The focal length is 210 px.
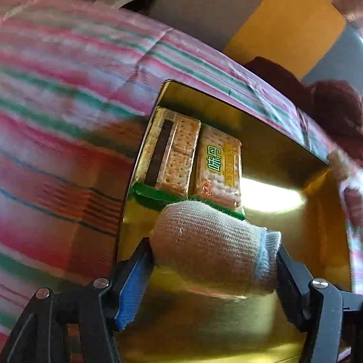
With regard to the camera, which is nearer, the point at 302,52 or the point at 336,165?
the point at 336,165

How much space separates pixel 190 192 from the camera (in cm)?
18.2

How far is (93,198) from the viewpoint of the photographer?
16.8 centimetres

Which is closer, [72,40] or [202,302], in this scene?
[202,302]

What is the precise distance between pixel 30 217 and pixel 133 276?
0.115 m

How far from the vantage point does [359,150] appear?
0.427 meters

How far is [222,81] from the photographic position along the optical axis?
1.046ft

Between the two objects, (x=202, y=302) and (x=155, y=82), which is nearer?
(x=202, y=302)

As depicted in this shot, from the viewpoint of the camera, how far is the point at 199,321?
0.153 metres

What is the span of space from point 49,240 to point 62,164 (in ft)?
0.216

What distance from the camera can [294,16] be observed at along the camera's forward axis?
22.98 inches

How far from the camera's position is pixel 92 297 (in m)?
0.067

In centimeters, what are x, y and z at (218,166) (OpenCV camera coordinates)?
(3.5, -1.4, 20.1)

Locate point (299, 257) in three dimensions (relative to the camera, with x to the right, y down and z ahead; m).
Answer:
(0.147, 0.097, 0.226)

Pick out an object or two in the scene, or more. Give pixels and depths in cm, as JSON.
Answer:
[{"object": "rolled beige sock", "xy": [215, 247], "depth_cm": 9.4}, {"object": "tin", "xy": [319, 185], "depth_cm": 27.7}, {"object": "packs", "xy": [217, 166], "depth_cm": 20.1}]

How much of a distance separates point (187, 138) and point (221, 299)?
0.514 feet

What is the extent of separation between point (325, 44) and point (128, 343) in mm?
1121

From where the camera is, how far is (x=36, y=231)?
136 millimetres
